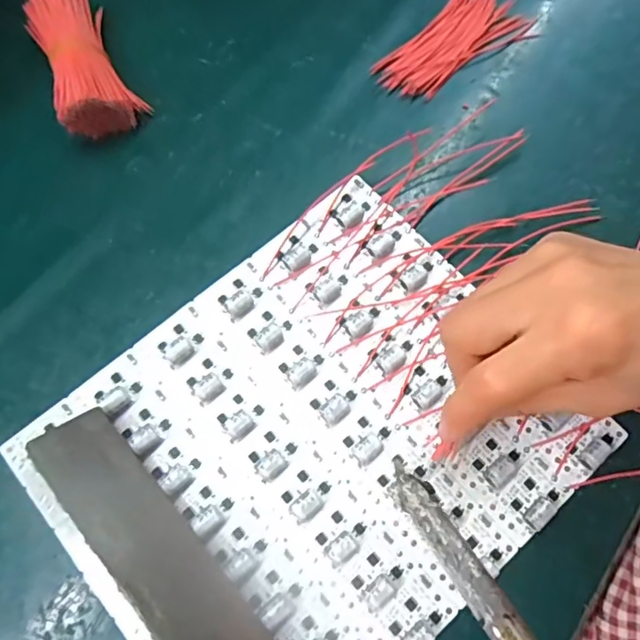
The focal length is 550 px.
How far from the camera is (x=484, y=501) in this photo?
0.262 m

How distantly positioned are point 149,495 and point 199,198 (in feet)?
0.550

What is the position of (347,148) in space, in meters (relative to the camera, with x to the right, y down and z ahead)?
(0.017, -0.103, 0.337)

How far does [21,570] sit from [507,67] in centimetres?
38.6

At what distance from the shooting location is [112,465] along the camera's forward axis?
0.259 m

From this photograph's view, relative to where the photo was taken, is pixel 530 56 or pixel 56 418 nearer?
pixel 56 418

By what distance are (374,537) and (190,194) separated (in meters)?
0.215

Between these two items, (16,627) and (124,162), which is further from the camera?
(124,162)

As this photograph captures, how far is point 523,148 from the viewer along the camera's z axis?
323mm

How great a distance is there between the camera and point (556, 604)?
0.814ft

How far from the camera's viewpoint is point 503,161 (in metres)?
0.321

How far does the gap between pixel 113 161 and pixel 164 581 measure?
0.234 meters

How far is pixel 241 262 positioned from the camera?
1.019 ft

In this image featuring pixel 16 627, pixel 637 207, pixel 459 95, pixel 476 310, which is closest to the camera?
pixel 476 310

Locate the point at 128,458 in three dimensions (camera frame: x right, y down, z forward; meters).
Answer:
(-0.089, 0.065, 0.263)

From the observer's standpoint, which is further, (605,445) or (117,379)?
(117,379)

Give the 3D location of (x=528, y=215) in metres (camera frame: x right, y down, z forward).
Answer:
(0.117, -0.059, 0.307)

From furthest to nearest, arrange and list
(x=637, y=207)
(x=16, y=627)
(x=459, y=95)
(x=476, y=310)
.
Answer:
(x=459, y=95)
(x=637, y=207)
(x=16, y=627)
(x=476, y=310)

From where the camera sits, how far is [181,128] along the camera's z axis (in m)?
0.347

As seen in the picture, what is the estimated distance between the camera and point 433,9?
37.8cm

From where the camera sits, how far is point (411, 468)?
0.269m

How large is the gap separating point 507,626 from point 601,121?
0.951 ft

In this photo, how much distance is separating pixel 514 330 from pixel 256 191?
179 mm
